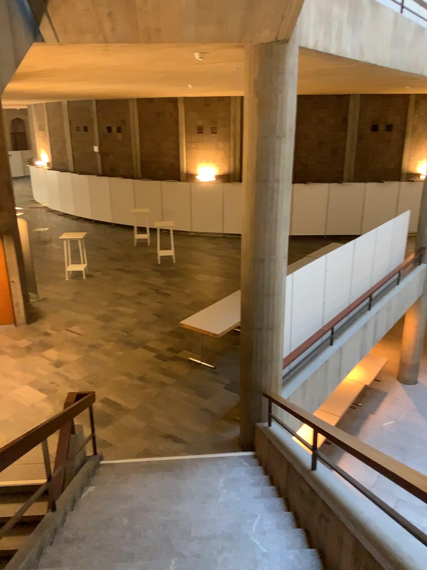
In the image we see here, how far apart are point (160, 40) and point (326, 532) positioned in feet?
13.8

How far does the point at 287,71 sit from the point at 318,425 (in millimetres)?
3252

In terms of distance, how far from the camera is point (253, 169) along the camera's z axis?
492 cm

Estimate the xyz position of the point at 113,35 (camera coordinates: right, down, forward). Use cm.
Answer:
(-90, -220, 429)

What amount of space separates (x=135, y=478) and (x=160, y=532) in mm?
1268

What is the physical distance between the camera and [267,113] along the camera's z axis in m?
4.72

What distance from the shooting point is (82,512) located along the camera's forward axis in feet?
13.2

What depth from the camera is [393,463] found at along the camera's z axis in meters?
2.17

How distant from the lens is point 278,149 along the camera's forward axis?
475cm

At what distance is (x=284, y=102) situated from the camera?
461cm

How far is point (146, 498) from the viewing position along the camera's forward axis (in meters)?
4.28

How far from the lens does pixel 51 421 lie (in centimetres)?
344

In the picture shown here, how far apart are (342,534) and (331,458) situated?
813 mm

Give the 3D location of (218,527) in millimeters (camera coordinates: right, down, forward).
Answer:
(41, 1921, 3656)

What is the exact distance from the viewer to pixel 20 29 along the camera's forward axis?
12.4ft

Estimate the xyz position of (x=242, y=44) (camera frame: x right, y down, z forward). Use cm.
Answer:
(28, -223, 451)
